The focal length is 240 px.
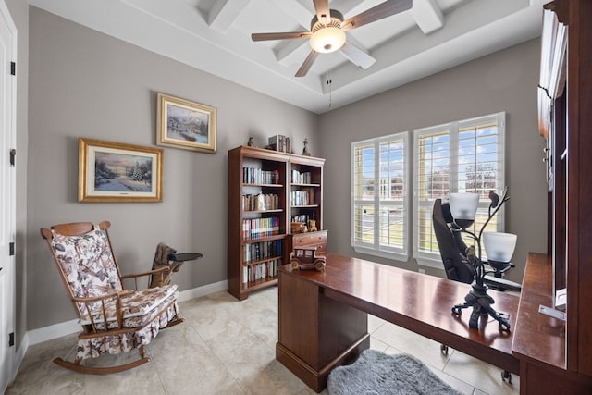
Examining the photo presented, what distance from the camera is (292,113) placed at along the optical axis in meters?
4.16

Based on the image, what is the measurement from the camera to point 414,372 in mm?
1672

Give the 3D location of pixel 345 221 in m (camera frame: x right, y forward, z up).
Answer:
(0.87, 4.15, -0.42)

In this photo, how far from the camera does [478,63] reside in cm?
277

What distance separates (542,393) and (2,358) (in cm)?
269

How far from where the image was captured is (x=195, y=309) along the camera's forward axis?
268 centimetres

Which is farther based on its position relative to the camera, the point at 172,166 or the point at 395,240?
the point at 395,240

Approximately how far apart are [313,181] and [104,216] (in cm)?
284

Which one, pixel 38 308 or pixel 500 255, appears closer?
pixel 500 255

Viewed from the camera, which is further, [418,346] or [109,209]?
[109,209]

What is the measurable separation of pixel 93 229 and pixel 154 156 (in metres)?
0.95

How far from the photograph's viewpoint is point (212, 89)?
3.16 meters

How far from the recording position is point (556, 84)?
3.95ft

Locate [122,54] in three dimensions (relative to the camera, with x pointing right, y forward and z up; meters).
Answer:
(-1.83, 2.50, 1.52)

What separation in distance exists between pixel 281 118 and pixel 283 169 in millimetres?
1021

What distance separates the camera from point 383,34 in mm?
2820

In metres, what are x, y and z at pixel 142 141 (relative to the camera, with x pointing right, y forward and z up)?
(-1.70, 2.63, 0.63)

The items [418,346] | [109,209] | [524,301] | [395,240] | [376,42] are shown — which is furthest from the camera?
[395,240]

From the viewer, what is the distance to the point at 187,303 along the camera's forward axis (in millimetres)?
2818

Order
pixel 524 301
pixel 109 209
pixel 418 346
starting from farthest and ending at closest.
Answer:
pixel 109 209
pixel 418 346
pixel 524 301

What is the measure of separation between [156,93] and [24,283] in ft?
7.08

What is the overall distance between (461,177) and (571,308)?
2.61 m

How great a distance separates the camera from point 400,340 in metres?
2.10
